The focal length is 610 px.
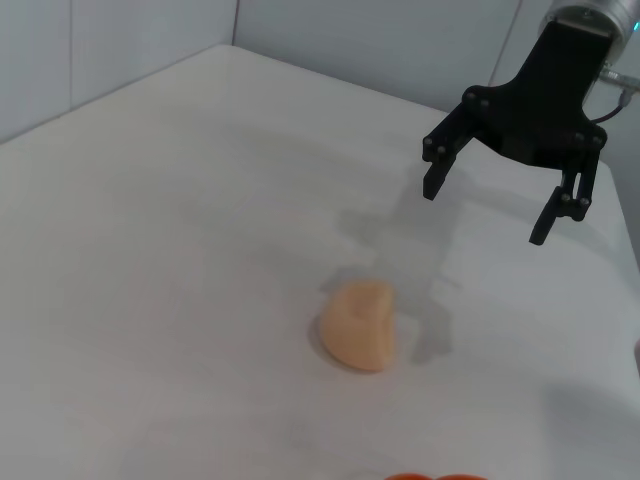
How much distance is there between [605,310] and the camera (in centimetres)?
52.7

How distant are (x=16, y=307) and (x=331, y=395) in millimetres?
204

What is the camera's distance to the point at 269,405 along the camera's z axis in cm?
36.1

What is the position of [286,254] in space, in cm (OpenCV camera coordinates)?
(-2.2, 1.0, 49.1)

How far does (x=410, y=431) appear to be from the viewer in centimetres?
36.8

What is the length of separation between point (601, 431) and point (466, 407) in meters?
0.094

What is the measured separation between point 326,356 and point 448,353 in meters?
0.092

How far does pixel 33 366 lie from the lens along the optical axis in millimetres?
349

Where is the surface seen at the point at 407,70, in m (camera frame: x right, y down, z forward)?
(0.131, -0.240, 0.851)

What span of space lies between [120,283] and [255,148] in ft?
0.854

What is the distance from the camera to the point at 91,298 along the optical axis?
40.3 centimetres

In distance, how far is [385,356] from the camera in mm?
407

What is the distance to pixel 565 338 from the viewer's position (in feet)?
1.576

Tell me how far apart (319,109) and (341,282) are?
0.354 meters

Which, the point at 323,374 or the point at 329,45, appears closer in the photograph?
the point at 323,374

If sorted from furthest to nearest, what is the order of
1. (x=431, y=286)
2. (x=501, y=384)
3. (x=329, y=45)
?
(x=329, y=45) > (x=431, y=286) > (x=501, y=384)

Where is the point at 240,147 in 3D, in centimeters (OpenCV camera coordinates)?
(-7.6, -9.9, 63.2)

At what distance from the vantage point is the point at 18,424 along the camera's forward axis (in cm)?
31.7

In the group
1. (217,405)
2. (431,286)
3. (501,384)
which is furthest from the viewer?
(431,286)

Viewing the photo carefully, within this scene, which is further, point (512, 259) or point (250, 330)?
point (512, 259)

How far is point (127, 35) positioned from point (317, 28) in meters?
0.301

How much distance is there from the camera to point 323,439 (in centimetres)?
35.0

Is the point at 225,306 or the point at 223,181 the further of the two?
the point at 223,181
